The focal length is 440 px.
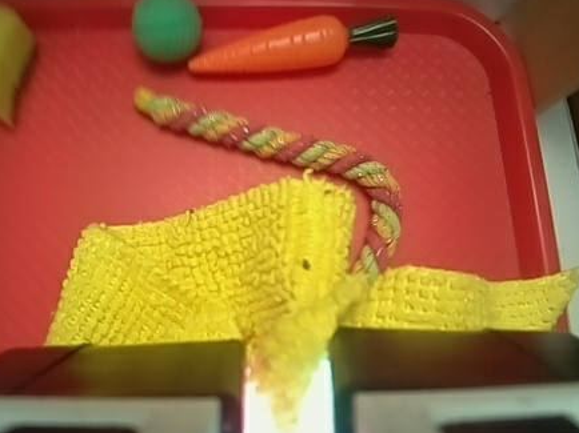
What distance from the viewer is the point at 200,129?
0.935ft

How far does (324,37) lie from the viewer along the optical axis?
29.1cm

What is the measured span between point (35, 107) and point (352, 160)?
0.216 m

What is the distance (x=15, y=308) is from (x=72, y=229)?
60mm

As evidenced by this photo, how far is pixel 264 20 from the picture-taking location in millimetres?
301

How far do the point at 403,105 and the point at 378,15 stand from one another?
66 millimetres

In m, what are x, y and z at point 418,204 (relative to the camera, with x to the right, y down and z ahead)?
(0.085, -0.008, 0.293)

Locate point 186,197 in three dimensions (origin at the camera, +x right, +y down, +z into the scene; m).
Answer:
(-0.067, -0.012, 0.283)

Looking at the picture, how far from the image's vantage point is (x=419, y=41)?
0.318 meters

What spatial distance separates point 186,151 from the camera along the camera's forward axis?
28.9cm

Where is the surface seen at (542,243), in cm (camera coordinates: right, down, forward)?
(16.0, 1.7, 27.7)

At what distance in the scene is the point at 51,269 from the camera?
268 mm

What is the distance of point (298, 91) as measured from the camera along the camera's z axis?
30.1 cm

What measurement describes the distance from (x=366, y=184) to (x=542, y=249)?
4.66 inches

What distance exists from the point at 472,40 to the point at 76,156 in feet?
0.943

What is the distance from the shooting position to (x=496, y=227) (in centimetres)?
29.5

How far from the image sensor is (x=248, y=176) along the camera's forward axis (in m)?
0.289

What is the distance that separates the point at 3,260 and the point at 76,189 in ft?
0.210
